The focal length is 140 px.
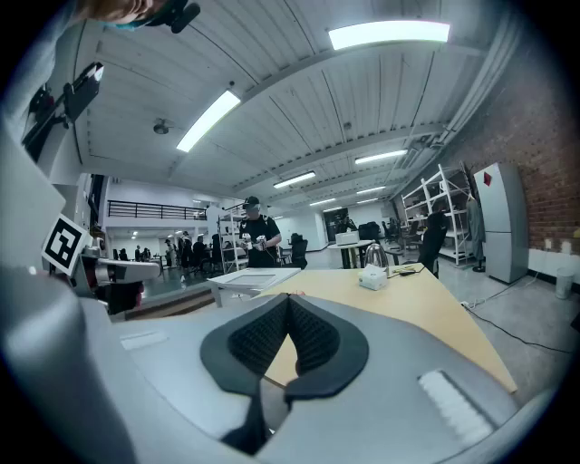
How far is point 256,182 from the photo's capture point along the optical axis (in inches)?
139.65

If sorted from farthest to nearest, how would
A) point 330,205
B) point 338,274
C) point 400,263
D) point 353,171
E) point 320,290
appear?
point 330,205 → point 353,171 → point 400,263 → point 338,274 → point 320,290

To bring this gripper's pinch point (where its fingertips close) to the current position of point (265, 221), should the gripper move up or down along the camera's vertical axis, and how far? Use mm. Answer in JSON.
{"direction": "up", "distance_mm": 121}

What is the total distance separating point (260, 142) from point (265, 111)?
0.710 meters

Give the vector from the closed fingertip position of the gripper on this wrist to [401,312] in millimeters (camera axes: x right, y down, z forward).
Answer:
(412, 258, 262)

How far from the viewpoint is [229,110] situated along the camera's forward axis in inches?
43.77

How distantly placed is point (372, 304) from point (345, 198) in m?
5.015

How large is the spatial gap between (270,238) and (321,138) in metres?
2.138

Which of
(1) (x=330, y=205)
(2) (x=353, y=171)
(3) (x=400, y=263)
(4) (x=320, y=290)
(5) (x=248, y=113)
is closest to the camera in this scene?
(4) (x=320, y=290)

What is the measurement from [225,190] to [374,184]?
5207 millimetres

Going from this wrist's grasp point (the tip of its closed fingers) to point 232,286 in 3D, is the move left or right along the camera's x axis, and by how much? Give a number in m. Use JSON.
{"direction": "left", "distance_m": 0.452}

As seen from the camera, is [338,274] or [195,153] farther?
[195,153]

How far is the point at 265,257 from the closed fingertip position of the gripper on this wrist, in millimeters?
1622

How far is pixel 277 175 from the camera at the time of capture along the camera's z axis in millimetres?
3234

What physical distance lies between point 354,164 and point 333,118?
2005 mm

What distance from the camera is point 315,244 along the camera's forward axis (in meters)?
5.291

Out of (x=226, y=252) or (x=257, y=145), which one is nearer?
(x=257, y=145)

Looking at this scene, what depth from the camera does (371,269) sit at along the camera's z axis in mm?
685

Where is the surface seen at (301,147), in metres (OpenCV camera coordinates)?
(0.221, -1.629, 2.566)

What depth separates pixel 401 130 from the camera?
1.933 metres

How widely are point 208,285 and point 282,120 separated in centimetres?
349.0

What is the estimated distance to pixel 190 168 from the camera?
8.178ft

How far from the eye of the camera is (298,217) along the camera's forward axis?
18.375ft

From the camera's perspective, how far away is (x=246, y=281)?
105.8 centimetres

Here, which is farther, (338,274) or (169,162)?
(169,162)

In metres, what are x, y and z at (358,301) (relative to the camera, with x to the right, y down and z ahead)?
(0.308, 0.339, 0.541)

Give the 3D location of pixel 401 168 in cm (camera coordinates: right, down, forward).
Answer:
(331.7, -175.4, 323.4)
